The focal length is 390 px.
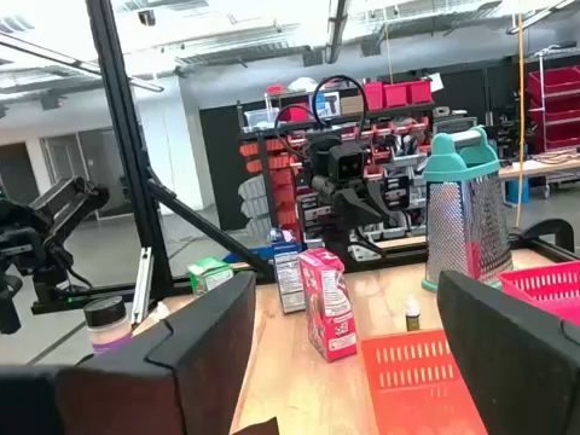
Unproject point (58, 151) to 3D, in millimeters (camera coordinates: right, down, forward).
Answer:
(-2919, -832, 5052)

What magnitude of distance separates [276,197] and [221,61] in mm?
2709

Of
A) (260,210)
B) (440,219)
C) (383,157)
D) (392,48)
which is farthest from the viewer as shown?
(392,48)

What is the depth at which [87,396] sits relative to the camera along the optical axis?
40 mm

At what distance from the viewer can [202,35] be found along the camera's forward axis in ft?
14.46

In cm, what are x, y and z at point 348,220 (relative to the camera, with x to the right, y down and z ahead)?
(8.7, 0.4, 57.4)

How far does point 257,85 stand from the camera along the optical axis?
496.6 centimetres

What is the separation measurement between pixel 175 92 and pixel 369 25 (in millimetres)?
2509

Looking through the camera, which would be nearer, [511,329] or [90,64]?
[511,329]

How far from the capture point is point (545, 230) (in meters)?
0.71

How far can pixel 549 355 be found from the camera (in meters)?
0.06

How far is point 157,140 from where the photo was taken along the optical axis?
199.55 inches

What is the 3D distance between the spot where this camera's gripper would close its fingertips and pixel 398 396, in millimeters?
326

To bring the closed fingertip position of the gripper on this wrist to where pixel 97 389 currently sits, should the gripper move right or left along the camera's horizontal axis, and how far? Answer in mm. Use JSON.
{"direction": "left", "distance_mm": 36}

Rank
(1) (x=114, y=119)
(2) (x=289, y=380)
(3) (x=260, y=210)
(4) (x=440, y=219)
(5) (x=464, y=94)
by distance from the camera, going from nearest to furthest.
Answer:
1. (2) (x=289, y=380)
2. (4) (x=440, y=219)
3. (1) (x=114, y=119)
4. (3) (x=260, y=210)
5. (5) (x=464, y=94)

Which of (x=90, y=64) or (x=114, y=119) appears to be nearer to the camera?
(x=114, y=119)

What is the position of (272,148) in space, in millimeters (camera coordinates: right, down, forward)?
(-124, -504, 2851)

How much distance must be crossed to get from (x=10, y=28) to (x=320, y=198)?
4.58 meters

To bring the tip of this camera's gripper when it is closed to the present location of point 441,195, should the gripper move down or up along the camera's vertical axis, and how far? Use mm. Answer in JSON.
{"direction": "up", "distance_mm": 52}

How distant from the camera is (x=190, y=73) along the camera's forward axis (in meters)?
4.97

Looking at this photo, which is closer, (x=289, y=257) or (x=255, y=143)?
(x=289, y=257)

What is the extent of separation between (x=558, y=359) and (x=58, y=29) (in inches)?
194.23

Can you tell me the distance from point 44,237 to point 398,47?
4821 millimetres

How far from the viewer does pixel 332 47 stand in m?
4.68

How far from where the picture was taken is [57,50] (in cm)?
448.0

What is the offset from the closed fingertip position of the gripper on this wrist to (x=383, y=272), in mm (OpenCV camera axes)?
(161, 85, 622)

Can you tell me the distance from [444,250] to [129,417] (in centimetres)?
60.2
